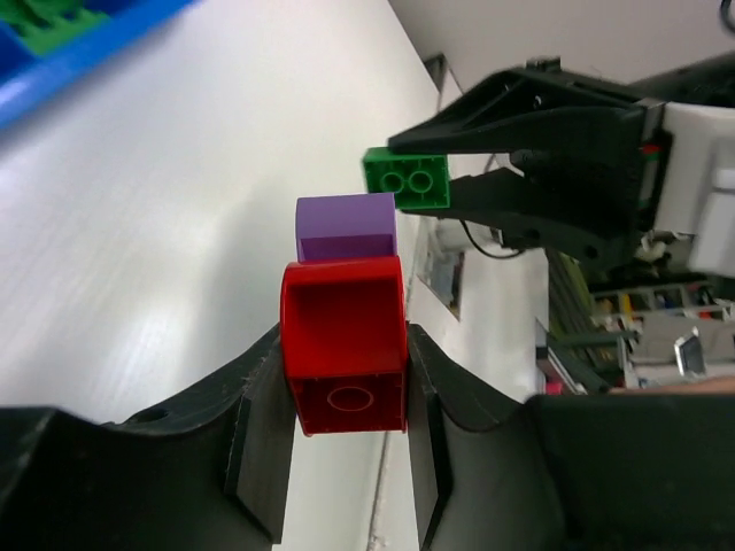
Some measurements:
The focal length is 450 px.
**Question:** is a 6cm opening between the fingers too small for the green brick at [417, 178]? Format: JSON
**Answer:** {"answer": false}

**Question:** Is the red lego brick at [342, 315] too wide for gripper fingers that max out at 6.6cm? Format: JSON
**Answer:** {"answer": false}

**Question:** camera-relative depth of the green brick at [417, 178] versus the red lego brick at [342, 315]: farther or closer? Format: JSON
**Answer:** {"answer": "farther"}

